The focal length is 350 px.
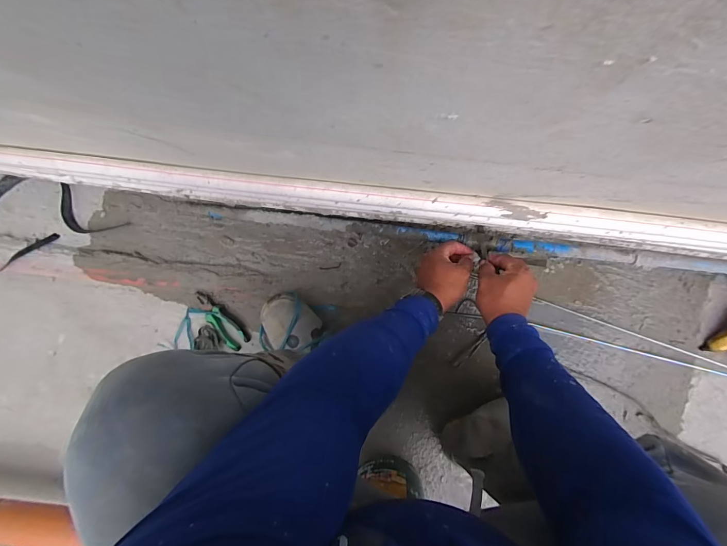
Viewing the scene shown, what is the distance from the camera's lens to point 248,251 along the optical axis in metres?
0.773

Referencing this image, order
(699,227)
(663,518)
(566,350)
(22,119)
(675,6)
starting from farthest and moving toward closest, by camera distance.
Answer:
(566,350) → (699,227) → (22,119) → (663,518) → (675,6)

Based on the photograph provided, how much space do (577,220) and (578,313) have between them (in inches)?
14.00

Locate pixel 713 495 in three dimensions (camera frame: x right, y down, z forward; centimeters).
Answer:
(35.0, 22.2, 35.9)

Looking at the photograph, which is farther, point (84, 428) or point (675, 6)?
point (84, 428)

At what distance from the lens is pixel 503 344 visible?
487mm

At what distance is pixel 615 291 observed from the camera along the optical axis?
726 mm

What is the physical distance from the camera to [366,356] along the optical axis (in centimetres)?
40.0

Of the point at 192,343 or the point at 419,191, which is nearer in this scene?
the point at 419,191

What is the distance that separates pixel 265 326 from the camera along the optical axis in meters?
0.717

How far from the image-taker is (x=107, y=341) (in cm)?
82.1

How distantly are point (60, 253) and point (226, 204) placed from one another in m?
0.397

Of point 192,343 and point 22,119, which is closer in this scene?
point 22,119

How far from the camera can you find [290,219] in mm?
702

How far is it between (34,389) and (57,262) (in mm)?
336

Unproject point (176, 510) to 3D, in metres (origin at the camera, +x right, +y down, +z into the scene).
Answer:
(-0.110, 0.139, 0.207)

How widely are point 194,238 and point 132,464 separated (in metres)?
0.584

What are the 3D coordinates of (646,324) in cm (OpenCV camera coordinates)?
(57.6, 10.3, 72.6)

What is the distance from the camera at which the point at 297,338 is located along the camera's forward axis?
0.709 metres

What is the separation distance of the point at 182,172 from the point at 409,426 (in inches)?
25.92

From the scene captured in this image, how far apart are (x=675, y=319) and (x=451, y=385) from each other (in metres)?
0.468

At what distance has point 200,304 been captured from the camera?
78.2cm

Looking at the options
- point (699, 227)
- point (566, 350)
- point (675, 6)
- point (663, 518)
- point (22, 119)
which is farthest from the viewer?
point (566, 350)
